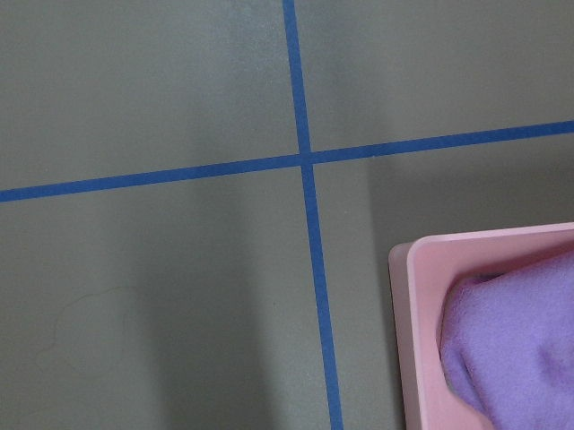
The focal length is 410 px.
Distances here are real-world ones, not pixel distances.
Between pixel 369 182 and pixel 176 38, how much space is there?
20.7 centimetres

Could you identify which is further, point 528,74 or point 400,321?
point 528,74

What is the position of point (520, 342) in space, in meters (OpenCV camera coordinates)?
(0.175, 0.097, 0.312)

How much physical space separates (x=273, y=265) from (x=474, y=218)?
171 mm

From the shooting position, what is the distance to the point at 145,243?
0.352m

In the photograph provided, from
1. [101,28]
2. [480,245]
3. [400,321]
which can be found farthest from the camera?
[101,28]

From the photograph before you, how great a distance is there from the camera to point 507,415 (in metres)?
0.304

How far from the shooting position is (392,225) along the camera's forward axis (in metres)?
0.345

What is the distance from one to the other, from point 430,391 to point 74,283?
310mm

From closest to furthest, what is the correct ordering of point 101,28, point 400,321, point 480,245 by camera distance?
point 400,321 < point 480,245 < point 101,28

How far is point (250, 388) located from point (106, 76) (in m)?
0.293

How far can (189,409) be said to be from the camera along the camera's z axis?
34.7 cm

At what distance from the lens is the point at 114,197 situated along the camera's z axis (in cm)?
35.4

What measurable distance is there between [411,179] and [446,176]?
1.14 inches

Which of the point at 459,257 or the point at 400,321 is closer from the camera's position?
the point at 400,321

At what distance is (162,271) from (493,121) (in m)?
0.304

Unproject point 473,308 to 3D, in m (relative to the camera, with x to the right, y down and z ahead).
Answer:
(0.140, 0.072, 0.312)

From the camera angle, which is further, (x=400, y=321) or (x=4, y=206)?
(x=4, y=206)

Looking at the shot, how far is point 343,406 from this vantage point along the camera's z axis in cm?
34.2

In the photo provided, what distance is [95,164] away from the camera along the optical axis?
0.355 m

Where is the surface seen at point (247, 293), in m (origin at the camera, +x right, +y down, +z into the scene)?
(-0.034, 0.067, 0.347)

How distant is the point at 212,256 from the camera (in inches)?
13.76

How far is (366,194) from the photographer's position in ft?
1.136
